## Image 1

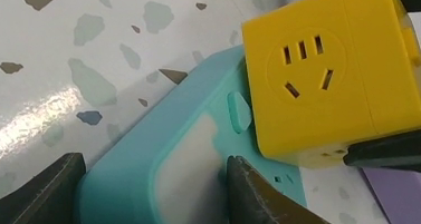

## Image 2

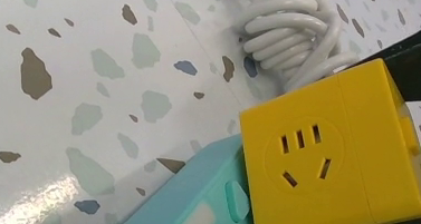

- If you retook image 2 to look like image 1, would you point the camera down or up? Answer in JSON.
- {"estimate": "down"}
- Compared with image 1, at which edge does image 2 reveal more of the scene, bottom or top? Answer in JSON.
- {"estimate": "top"}
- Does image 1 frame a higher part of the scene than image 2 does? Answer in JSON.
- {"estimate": "no"}
